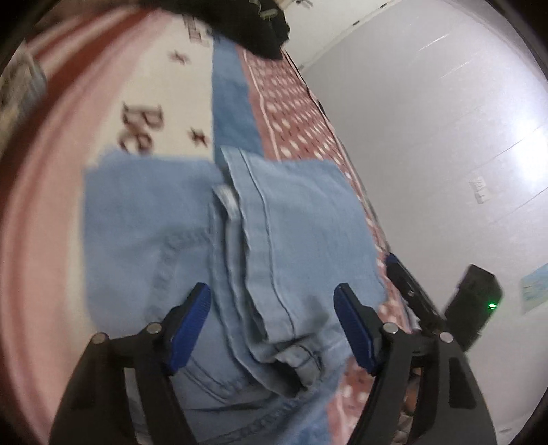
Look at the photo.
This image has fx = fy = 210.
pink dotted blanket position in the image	column 291, row 113
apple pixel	not in frame
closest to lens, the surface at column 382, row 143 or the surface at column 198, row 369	the surface at column 198, row 369
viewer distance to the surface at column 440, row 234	46 inches
